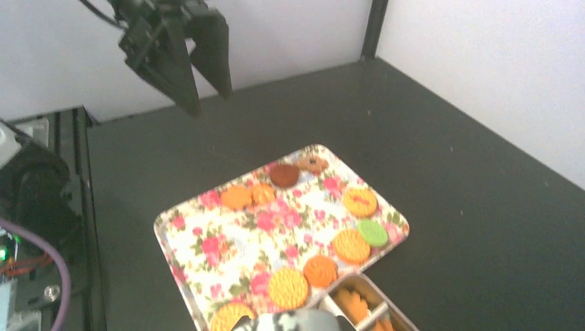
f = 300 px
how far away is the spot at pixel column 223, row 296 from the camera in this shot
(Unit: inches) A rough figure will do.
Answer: 14 inches.
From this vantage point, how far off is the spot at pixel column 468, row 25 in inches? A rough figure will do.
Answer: 23 inches.
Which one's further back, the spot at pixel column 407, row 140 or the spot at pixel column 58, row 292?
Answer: The spot at pixel column 407, row 140.
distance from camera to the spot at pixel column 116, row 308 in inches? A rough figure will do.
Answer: 13 inches.
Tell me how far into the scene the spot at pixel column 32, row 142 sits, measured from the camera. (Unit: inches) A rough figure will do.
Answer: 12 inches.
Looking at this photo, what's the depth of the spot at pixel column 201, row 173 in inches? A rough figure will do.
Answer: 19 inches.
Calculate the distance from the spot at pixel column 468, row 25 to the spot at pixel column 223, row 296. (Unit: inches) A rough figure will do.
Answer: 26 inches.
